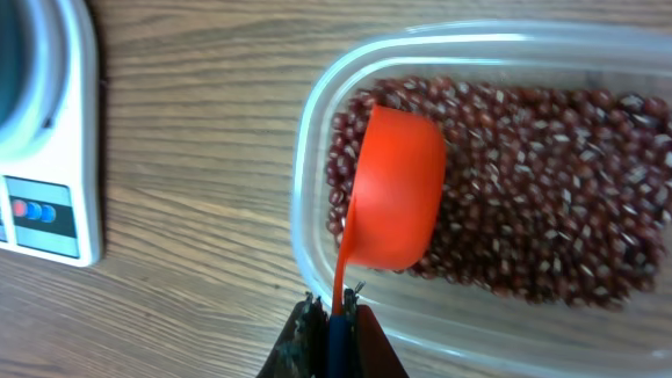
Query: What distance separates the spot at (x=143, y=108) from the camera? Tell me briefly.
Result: The camera is separated from the spot at (x=143, y=108) by 10.2in.
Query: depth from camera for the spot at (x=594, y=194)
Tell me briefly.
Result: From the lens, the spot at (x=594, y=194) is about 6.0in away.
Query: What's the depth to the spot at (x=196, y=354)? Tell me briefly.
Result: From where the picture was taken, the spot at (x=196, y=354) is about 10.6in away.
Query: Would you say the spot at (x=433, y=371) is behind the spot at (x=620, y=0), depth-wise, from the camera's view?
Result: yes
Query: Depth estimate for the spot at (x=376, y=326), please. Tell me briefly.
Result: The spot at (x=376, y=326) has a depth from the camera of 3.1in.
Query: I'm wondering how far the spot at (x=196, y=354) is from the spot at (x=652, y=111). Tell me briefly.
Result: The segment joining the spot at (x=652, y=111) and the spot at (x=196, y=354) has a length of 11.5in.
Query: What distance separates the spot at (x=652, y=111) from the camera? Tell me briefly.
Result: The spot at (x=652, y=111) has a depth from the camera of 5.3in.
